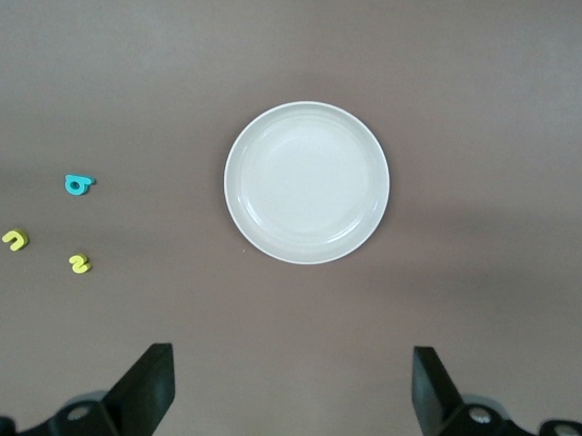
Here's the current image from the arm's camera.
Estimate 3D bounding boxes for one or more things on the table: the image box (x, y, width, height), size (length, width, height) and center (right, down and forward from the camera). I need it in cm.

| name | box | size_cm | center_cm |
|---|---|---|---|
| white plate | [224, 101, 165, 163] | [19.7, 19.4, 2.1] | [1.9, -4.0, 50.5] |

